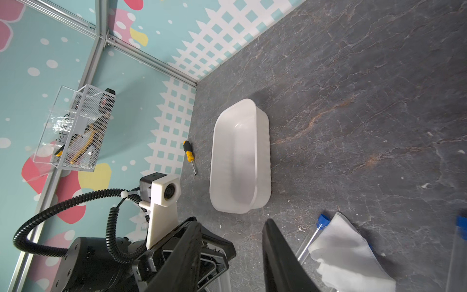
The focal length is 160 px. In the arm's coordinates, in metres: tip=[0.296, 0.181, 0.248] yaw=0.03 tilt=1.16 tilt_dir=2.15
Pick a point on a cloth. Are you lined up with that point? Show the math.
Cloth: pixel (351, 271)
Going straight down, the gripper lands at: (359, 228)
Gap right in the image ≈ -0.025 m
Gap up in the image ≈ -0.050 m
Image right, in the arm's axes = (cos(yaw), sin(yaw)) = (cos(0.03), sin(0.03)) = (1.000, 0.030)
Image up, in the arm's axes = (-sin(yaw), cos(yaw)) = (-0.030, 1.000)
Move = gap right * image right + gap up * image up = -0.025 * (1.000, 0.030) + (-0.050) * (-0.030, 1.000) = (-0.024, -0.051) m
Target = tip + move = (0.296, 0.181) + (-0.024, -0.051) = (0.272, 0.130) m
Distance to move = sqrt((-0.024)^2 + (-0.051)^2) = 0.056 m
Lined up (within 0.02 m)? 0.056 >= 0.02, so no
